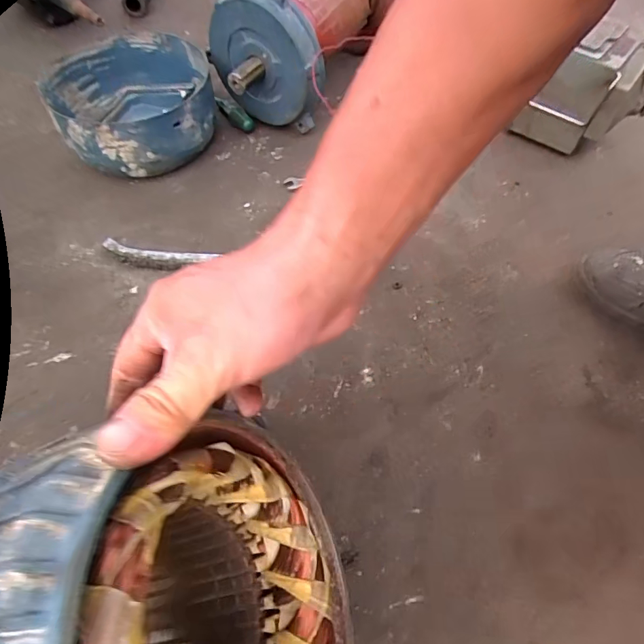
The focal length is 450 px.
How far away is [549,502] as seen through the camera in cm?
40.2

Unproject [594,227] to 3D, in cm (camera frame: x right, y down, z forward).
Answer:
(35.4, -12.3, 58.8)

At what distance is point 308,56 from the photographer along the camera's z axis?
57.8 centimetres

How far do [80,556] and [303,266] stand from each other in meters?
0.129

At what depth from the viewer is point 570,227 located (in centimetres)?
58.4

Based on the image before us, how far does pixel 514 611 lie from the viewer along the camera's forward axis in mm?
354

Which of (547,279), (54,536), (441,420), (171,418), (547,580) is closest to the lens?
(54,536)

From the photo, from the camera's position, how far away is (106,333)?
0.506m

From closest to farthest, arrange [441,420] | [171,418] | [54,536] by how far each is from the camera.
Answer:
1. [54,536]
2. [171,418]
3. [441,420]

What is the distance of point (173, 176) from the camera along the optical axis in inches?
24.91

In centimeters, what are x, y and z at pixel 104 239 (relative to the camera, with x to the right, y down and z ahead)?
(-27.8, -10.6, 57.8)

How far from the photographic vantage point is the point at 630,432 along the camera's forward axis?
0.438 m

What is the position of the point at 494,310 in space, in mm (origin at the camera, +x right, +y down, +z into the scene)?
(198, -13, 519)

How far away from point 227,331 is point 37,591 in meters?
0.103

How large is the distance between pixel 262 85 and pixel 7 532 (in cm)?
64.1

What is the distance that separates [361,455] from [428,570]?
10.9 centimetres

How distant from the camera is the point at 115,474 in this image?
17.0 centimetres

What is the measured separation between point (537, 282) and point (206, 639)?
484 mm

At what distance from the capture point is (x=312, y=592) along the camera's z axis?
0.256m

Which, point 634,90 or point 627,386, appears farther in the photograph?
point 634,90

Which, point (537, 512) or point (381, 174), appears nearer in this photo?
point (381, 174)

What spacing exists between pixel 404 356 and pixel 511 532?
0.627ft
